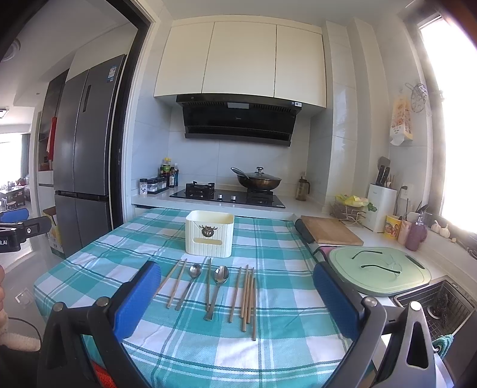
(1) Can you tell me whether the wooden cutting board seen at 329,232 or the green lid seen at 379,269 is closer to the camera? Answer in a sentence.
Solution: The green lid is closer to the camera.
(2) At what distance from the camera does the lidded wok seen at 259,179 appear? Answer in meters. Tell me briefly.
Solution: 1.185 m from the camera.
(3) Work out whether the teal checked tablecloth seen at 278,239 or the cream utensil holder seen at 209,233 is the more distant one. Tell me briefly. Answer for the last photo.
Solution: The teal checked tablecloth.
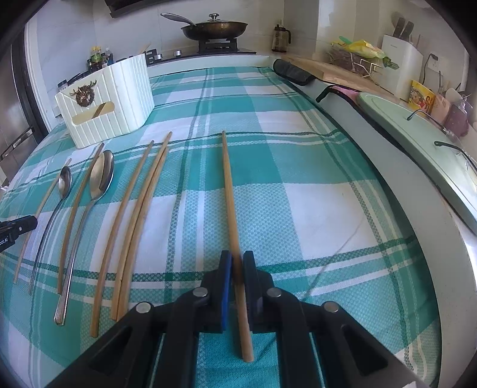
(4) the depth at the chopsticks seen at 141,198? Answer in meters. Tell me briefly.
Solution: Roughly 0.159 m.
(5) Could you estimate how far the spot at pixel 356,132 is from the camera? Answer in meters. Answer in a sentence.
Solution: It's about 0.200 m away.
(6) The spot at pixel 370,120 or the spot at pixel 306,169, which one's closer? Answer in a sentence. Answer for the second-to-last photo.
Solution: The nearer one is the spot at pixel 370,120.
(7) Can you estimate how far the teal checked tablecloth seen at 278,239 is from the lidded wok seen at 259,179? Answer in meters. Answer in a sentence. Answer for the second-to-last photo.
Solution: My estimate is 0.504 m.
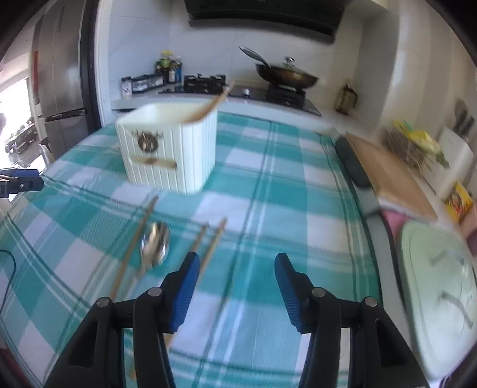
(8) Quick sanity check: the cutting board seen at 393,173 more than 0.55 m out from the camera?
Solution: no
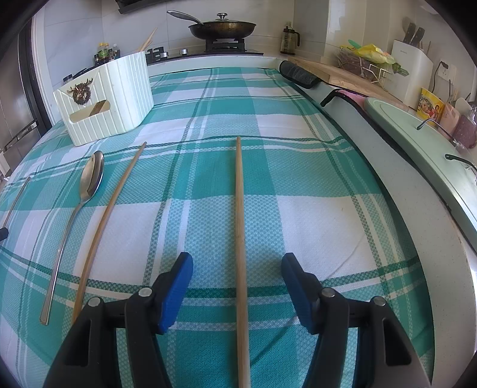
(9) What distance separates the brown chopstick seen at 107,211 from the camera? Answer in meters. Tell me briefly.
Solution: About 0.141 m from the camera.
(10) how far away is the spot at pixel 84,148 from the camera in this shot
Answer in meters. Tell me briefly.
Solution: Around 0.227 m.
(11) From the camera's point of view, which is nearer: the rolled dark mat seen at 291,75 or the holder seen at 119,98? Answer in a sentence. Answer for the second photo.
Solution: The holder is closest.
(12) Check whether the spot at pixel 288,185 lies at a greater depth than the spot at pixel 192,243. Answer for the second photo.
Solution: yes
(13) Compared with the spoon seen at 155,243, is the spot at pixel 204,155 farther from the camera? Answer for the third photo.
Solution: yes
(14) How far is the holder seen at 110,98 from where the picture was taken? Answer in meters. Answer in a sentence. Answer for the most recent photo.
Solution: It's 0.196 m away.
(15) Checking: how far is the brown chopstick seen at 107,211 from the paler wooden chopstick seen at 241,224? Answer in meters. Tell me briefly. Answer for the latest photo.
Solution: Around 0.124 m, point to point.
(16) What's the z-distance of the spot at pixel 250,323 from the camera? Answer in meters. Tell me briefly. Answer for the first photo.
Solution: Roughly 0.320 m from the viewpoint.
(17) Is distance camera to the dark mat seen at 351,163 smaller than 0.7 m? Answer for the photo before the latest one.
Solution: yes
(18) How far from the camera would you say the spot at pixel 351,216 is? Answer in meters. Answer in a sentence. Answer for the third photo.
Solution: The camera is 0.298 m from the spot at pixel 351,216.
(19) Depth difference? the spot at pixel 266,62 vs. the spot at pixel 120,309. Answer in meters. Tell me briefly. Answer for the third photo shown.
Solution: 0.546 m, approximately.
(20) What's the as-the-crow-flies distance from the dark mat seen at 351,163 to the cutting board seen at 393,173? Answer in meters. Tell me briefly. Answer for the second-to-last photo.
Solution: Around 0.114 m.
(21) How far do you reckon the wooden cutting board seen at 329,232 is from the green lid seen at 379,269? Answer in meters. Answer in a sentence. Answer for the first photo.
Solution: It's about 0.314 m.
